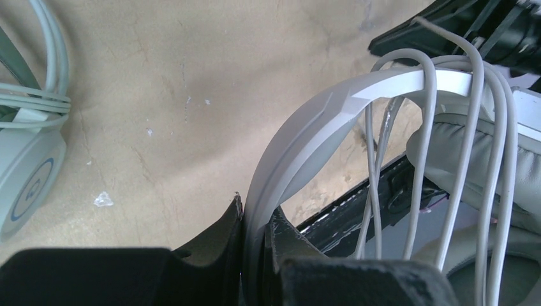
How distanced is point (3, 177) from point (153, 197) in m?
0.149

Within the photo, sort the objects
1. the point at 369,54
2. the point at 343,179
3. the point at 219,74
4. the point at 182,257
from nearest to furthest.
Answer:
1. the point at 182,257
2. the point at 219,74
3. the point at 369,54
4. the point at 343,179

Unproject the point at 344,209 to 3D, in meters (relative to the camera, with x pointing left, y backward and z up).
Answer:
(-0.122, -0.478, -0.094)

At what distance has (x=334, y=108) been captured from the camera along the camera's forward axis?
0.103 meters

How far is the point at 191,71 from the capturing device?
0.299m

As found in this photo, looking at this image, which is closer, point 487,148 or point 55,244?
point 487,148

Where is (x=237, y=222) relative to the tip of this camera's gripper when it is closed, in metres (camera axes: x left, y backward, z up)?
(0.007, 0.042, -0.001)

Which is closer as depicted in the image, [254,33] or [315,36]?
[254,33]

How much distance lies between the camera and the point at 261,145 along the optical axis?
1.202 feet

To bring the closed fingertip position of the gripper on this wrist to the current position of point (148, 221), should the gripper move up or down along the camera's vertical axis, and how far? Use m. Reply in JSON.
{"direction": "down", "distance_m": 0.051}

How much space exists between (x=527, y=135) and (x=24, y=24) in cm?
34.2

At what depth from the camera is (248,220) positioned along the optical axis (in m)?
0.106

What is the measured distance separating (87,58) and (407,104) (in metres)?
0.492

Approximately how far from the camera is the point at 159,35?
0.901 feet

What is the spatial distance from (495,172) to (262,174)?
0.092 m

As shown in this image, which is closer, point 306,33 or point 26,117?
point 26,117

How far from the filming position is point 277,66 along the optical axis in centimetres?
35.1

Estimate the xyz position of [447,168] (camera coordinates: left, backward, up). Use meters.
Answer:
(-0.085, -0.133, -0.006)

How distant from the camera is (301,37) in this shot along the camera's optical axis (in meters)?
0.359

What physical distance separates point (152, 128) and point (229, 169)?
0.345 feet

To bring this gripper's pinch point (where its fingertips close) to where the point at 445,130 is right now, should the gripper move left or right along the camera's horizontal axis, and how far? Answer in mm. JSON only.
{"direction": "right", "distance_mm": 89}

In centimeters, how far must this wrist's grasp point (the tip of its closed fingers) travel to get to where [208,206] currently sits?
21.7

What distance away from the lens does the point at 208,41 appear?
11.84 inches

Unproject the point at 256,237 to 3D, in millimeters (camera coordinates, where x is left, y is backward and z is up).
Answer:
(7, -102, -31)

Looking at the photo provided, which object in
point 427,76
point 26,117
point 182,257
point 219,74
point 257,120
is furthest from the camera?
point 257,120

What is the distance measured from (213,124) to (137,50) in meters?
0.108

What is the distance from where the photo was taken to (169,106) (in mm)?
296
